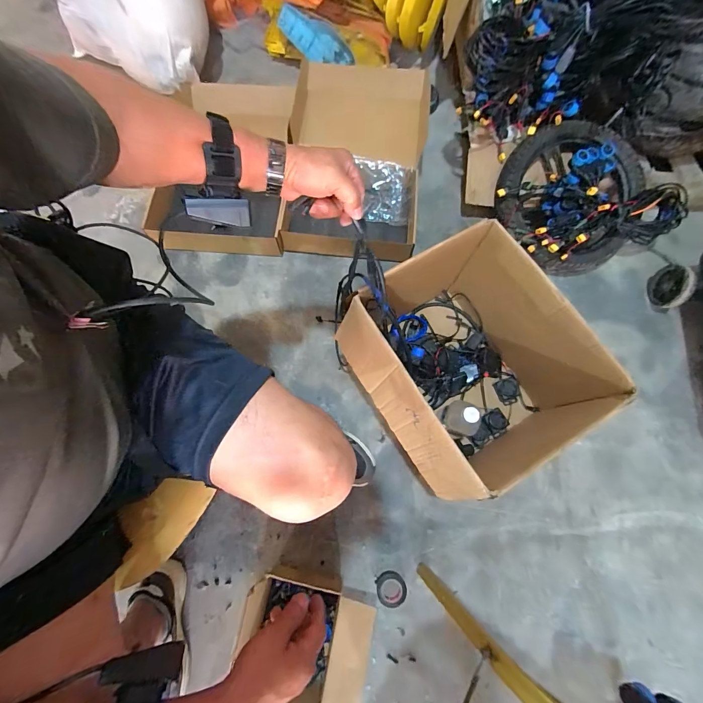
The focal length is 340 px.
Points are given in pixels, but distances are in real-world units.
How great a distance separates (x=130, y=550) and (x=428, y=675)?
0.621 meters

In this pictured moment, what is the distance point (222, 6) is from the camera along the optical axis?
1.097 metres

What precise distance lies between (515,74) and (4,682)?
1.298 meters

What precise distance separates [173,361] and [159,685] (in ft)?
1.015

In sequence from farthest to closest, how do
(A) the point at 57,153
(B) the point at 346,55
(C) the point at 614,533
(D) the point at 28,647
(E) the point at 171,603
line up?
1. (B) the point at 346,55
2. (C) the point at 614,533
3. (E) the point at 171,603
4. (D) the point at 28,647
5. (A) the point at 57,153

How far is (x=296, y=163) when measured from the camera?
0.371 m

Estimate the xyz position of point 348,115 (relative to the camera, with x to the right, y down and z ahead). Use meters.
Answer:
(-0.010, -0.717, 1.028)

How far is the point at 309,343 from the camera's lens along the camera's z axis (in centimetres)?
85.4

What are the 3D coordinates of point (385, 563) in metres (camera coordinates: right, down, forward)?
(0.074, 0.457, 0.727)

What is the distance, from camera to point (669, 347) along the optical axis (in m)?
0.861

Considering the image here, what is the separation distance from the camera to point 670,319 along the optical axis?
0.885 m

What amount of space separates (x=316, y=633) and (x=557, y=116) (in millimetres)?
1181

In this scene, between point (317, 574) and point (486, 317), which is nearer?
point (317, 574)

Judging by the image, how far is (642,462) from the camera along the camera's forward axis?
0.791 m

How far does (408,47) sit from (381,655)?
1.652m

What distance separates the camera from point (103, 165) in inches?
10.48

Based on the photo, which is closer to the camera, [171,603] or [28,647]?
[28,647]

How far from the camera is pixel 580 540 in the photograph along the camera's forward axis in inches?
29.57

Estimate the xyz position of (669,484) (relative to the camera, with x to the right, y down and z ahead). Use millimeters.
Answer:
(729, 305, 774)

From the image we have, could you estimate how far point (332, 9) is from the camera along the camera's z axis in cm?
102.2

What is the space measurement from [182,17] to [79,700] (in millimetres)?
1353

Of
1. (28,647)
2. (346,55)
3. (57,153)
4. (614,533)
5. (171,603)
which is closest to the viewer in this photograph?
(57,153)
